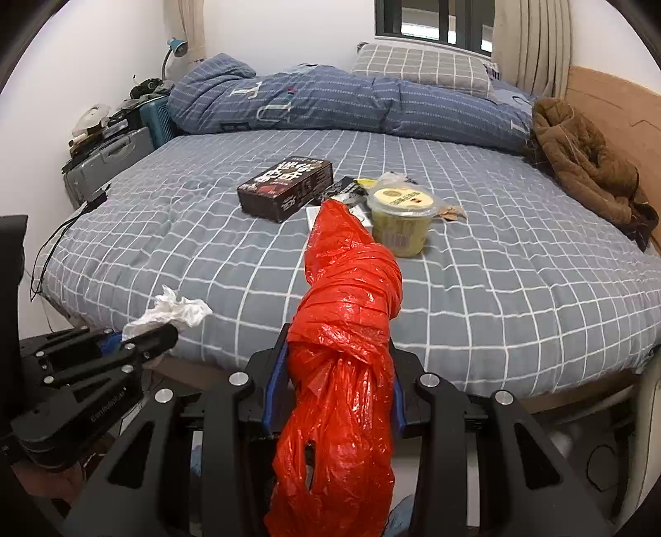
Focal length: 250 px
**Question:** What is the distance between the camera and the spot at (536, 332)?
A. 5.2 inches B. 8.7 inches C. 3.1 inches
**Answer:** B. 8.7 inches

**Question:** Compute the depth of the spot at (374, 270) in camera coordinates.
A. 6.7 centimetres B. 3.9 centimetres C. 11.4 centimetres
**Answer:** C. 11.4 centimetres

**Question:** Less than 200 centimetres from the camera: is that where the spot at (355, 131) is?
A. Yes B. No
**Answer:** A. Yes

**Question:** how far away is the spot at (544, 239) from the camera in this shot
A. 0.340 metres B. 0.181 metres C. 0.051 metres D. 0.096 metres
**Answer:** A. 0.340 metres

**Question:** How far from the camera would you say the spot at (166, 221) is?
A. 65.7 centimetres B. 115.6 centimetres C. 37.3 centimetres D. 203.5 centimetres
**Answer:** C. 37.3 centimetres

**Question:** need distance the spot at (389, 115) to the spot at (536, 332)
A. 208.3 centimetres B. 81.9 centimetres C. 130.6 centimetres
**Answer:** B. 81.9 centimetres

